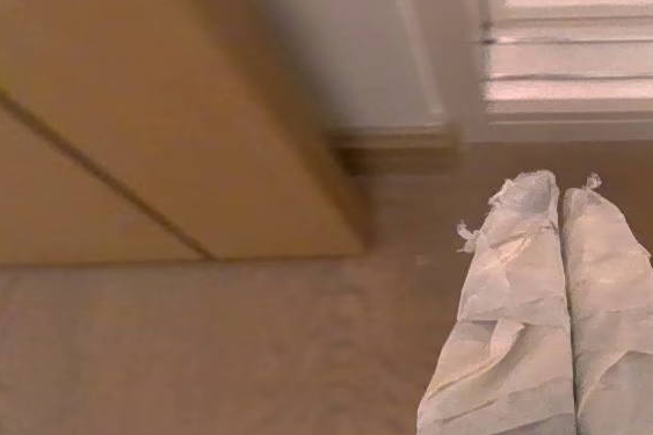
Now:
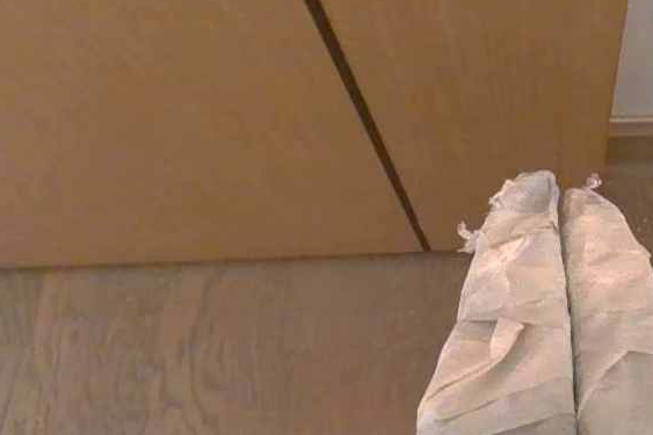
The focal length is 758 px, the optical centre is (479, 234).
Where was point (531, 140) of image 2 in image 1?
[223, 154]
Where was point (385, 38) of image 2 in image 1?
[2, 59]
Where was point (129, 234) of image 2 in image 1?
out of view
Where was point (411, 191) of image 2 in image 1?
[147, 201]
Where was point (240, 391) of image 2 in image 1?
[25, 393]
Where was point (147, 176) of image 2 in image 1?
out of view
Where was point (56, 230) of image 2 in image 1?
out of view
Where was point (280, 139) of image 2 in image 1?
out of view
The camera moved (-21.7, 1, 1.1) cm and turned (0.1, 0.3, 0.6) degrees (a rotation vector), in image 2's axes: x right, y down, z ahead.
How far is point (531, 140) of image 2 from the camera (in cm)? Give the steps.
Match in image 1: (223, 154)
Lens distortion: small
Without the rotation = (223, 154) rotated by (-0.1, -0.3, -0.6) degrees = (218, 158)
Parallax in x = 218 − 531 = -313 px
Pixels from centre = 218 − 479 = -261 px
Depth = (focal length × move right − pixels from centre × move ahead) ÷ parallax = (758 × (-21.7) − (-261) × 1.1) ÷ (-313) = (-16448.6 − (-287.1)) ÷ (-313) = -16161.5 ÷ (-313) = 51.6 cm
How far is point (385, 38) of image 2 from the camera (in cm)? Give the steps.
Match in image 1: (2, 59)
Lens distortion: small
Without the rotation = (2, 59) rotated by (-0.1, -0.3, -0.6) degrees = (-5, 65)
Parallax in x = -5 − 385 = -390 px
Pixels from centre = -5 − 479 = -484 px
Depth = (focal length × move right − pixels from centre × move ahead) ÷ parallax = (758 × (-21.7) − (-484) × 1.1) ÷ (-390) = (-16448.6 − (-532.4)) ÷ (-390) = -15916.2 ÷ (-390) = 40.8 cm
